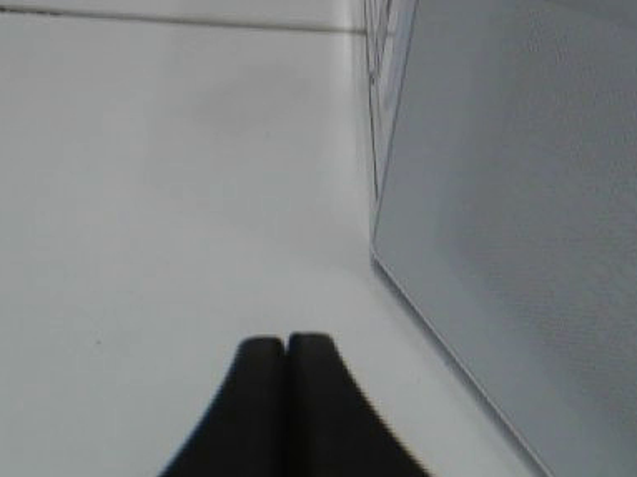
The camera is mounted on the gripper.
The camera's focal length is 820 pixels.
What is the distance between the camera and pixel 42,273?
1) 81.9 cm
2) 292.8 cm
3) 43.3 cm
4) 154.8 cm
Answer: 3) 43.3 cm
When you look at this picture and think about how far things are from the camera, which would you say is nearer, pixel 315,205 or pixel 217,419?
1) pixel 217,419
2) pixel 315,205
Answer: 1) pixel 217,419
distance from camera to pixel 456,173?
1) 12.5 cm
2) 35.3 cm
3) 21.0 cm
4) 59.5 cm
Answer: 2) 35.3 cm
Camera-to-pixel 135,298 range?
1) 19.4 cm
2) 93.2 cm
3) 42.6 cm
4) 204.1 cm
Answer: 3) 42.6 cm
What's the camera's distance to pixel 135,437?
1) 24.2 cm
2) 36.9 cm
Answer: 2) 36.9 cm
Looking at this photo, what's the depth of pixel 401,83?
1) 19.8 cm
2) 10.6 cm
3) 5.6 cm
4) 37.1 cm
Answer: 4) 37.1 cm
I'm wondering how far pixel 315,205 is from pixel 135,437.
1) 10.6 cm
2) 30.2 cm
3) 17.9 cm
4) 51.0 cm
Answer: 3) 17.9 cm
